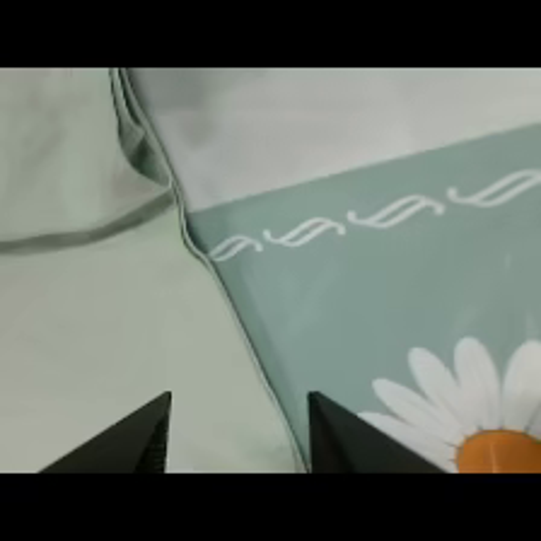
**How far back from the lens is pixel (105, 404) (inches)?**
13.3

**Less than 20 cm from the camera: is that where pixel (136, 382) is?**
no

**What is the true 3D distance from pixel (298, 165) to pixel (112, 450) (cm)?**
13.3

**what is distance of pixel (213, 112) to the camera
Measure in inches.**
8.8

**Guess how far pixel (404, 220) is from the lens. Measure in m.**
0.214

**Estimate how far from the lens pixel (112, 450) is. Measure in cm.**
14.2

